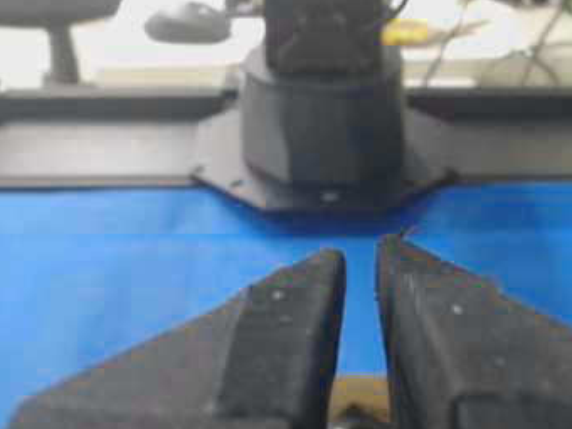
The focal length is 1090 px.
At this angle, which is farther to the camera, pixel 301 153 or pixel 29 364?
pixel 301 153

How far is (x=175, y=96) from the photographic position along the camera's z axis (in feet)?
3.16

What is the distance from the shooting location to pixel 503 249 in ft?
2.47

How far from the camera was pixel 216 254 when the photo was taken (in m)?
0.75

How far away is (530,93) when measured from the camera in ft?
3.15

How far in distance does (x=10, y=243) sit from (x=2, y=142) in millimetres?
176

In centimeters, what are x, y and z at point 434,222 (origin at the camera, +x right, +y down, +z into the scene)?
(10.7, 0.6, 78.7)

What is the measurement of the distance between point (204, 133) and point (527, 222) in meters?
0.28

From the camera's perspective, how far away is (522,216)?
2.612ft

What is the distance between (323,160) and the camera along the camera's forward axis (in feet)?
2.66

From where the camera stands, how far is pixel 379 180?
82.8 centimetres

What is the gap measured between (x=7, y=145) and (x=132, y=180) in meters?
0.13

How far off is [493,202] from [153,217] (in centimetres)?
25.2

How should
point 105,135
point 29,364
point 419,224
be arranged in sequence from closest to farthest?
point 29,364 < point 419,224 < point 105,135

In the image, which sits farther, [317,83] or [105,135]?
[105,135]

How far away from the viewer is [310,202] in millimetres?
800

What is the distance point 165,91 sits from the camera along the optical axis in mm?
978

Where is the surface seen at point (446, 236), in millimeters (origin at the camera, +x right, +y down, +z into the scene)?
(113, 15, 769)

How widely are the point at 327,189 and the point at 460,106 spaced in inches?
8.00

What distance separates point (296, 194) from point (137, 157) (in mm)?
154

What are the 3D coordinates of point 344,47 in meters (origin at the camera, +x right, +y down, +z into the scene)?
(0.041, -0.118, 0.781)

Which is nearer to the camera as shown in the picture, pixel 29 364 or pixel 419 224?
pixel 29 364

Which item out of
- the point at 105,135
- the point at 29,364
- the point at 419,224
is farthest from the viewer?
the point at 105,135
